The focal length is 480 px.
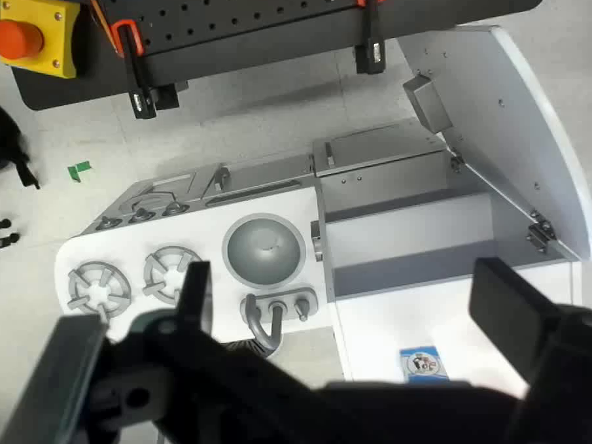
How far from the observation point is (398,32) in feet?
1.774

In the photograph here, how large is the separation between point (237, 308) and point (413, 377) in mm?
486

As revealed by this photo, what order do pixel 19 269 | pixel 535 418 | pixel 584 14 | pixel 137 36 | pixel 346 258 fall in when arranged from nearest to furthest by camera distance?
pixel 535 418
pixel 137 36
pixel 346 258
pixel 584 14
pixel 19 269

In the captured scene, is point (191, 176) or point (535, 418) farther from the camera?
point (191, 176)

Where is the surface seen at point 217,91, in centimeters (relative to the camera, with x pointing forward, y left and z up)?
(127.3, 21.1, 35.0)

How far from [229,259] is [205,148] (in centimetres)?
49.5

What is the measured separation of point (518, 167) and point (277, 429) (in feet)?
1.797

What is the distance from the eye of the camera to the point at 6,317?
1.589 meters

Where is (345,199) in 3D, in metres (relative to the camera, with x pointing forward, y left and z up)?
(0.971, -0.098, 0.046)

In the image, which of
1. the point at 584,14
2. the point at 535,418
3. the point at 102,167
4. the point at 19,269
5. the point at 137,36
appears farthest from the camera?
the point at 19,269

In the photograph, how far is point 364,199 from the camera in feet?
3.182

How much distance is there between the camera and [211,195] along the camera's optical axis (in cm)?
100.4

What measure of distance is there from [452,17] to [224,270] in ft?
2.013

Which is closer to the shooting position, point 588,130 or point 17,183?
point 588,130

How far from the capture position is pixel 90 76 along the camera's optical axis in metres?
0.560

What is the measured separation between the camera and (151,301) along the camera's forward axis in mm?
984

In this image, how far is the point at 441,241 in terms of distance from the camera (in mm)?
705

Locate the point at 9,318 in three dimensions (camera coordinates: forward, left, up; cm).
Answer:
(159.0, 99.5, -33.4)

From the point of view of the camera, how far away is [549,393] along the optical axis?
0.295 feet

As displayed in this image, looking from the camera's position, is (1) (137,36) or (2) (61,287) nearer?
(1) (137,36)

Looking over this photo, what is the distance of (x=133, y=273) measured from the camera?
3.156ft

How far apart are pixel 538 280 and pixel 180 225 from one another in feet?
2.048

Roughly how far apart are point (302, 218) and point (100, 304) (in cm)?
47.0
